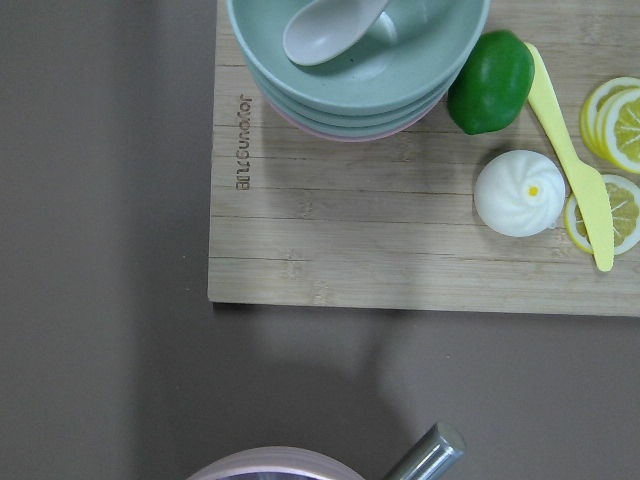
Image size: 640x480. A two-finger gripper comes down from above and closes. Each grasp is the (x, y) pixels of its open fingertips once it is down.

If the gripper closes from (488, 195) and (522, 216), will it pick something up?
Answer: No

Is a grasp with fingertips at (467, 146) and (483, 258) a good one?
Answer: No

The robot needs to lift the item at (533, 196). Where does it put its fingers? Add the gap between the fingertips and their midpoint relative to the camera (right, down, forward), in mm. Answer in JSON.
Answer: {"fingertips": [[502, 139], [522, 251]], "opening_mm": 80, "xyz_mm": [136, -31, 328]}

